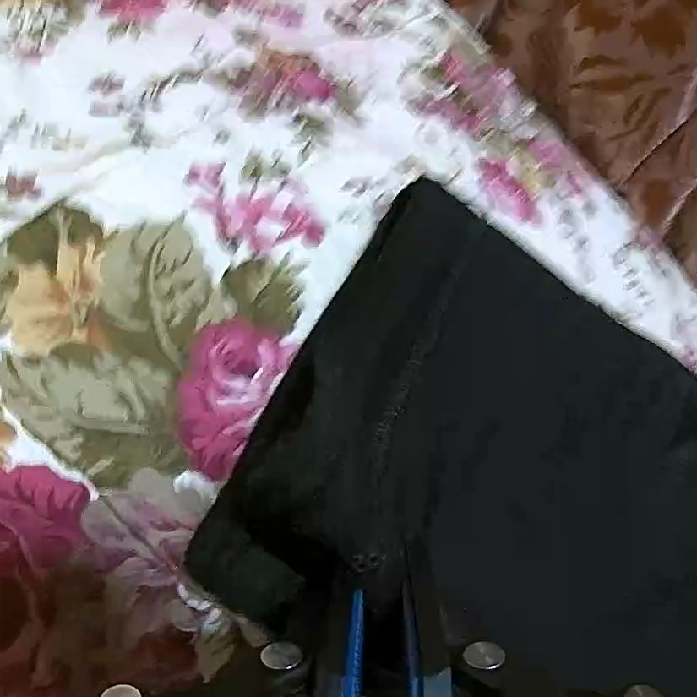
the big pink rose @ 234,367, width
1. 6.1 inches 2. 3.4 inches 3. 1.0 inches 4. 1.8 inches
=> 3
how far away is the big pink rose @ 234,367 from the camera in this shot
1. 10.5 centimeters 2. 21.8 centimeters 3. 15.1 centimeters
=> 3
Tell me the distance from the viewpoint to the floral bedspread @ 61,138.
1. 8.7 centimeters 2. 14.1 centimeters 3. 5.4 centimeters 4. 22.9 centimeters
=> 2
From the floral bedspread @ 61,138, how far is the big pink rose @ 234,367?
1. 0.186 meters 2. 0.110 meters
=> 2
